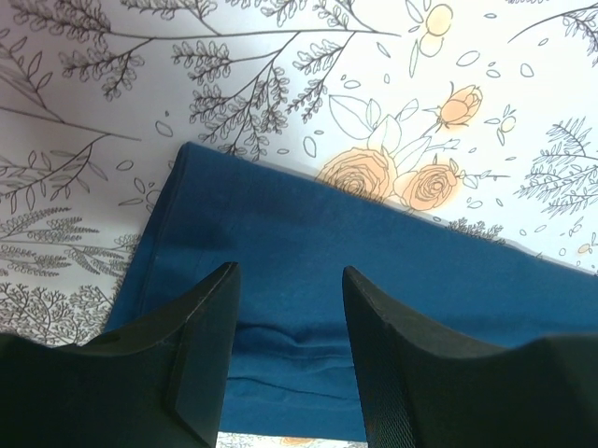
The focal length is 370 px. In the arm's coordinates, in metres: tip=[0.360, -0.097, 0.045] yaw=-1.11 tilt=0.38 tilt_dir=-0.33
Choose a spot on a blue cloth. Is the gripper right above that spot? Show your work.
Blue cloth: at (291, 229)
Going straight down, the gripper lands at: (272, 233)
Gap right in the image ≈ 0.009 m
Gap up in the image ≈ 0.001 m
Image right, in the arm's axes = (cos(yaw), sin(yaw)) = (cos(-1.11), sin(-1.11)) = (0.445, -0.896)
Image up, in the arm's axes = (-sin(yaw), cos(yaw)) = (0.896, 0.445)
Move = gap right × image right + gap up × image up = 0.009 × (0.445, -0.896) + 0.001 × (0.896, 0.445) = (0.005, -0.008) m
Target = tip + move = (0.360, -0.097) + (0.005, -0.008) = (0.365, -0.105) m
Length of the move = √(0.005² + (-0.008)²) = 0.009 m
Lined up (within 0.02 m)? 0.009 < 0.02, so yes
